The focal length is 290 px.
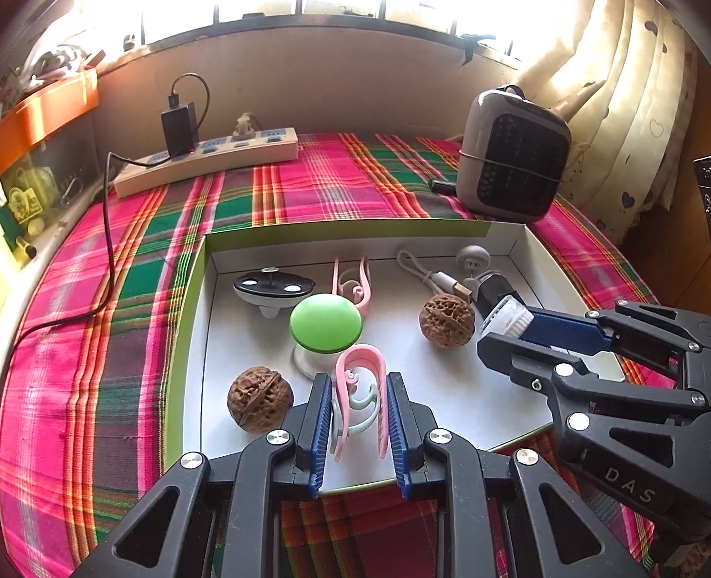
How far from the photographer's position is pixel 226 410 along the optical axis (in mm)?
122

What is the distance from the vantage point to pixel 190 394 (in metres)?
0.111

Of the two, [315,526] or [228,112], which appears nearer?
[315,526]

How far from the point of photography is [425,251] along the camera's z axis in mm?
206

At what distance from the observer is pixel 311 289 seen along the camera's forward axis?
15.9 cm

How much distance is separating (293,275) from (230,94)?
0.413 meters

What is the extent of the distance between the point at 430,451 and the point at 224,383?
108 mm

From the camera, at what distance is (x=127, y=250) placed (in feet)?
0.653

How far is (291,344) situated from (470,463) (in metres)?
0.114

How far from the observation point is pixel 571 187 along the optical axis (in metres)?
0.546

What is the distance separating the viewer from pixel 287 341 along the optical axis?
0.504 feet

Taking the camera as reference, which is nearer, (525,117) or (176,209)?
(525,117)

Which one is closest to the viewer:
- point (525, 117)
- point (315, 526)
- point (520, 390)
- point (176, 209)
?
point (315, 526)

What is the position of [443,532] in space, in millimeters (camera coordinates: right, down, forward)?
(20, 54, 45)

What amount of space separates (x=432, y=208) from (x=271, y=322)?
0.194 metres

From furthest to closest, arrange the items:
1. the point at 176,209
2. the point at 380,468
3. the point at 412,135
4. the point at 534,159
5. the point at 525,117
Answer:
the point at 412,135, the point at 176,209, the point at 534,159, the point at 525,117, the point at 380,468

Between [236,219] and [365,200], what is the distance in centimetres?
12.1

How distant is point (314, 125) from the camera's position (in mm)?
443

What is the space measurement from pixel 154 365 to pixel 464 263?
0.214 meters

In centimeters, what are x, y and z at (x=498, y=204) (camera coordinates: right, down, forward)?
(14.3, -8.7, 25.6)

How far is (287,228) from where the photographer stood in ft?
0.559

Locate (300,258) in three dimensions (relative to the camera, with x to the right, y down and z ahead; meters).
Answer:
(-0.036, -0.020, 0.188)
